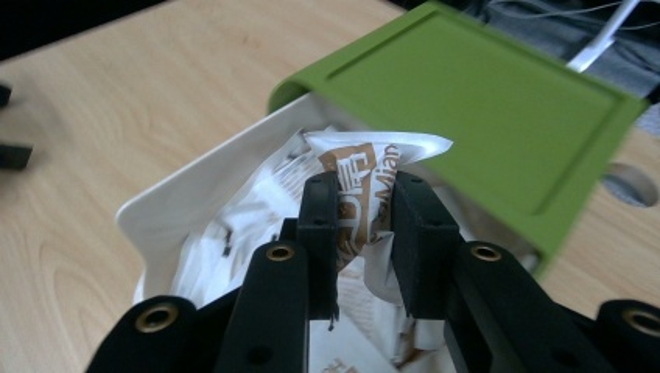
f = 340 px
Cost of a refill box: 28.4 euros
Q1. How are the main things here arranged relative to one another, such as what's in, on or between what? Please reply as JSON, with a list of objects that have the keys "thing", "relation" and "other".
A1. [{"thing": "held packet", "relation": "between", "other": "gripper fingers"}, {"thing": "loose packets", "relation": "in", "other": "white container"}, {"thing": "white container", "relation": "on", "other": "table"}, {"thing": "green cover", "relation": "next to", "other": "white container"}]

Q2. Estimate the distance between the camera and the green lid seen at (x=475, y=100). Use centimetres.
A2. 17.2 cm or so.

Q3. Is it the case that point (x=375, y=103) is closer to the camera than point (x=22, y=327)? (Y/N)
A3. Y

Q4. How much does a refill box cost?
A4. 28.4 euros

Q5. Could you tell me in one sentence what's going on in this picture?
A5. A black two-fingered gripper holds a white and brown packet above an open white container full of similar packets, with a green cover beside it on a wooden-looking table.

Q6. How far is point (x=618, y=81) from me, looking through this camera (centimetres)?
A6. Somewhere near 138.1 cm.

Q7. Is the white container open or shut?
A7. Open

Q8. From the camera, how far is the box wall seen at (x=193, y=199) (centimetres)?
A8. 16.8 cm.

